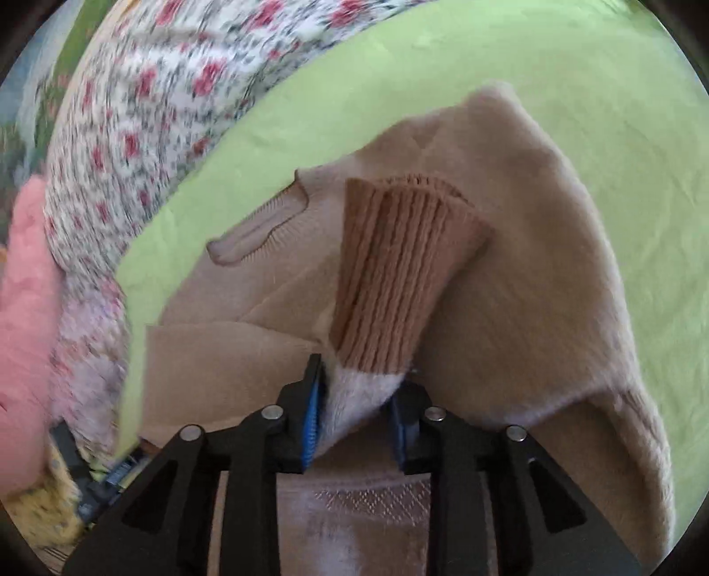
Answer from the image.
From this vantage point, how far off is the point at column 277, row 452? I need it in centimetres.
Around 6.7 cm
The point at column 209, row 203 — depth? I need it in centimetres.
Around 33.4 cm
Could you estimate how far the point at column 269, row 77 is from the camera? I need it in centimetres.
Around 24.0 cm
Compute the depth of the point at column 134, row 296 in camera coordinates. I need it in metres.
Around 0.435 m
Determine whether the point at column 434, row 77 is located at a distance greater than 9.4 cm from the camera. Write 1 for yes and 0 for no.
1
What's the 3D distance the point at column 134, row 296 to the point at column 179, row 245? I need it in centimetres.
Around 19.8 cm
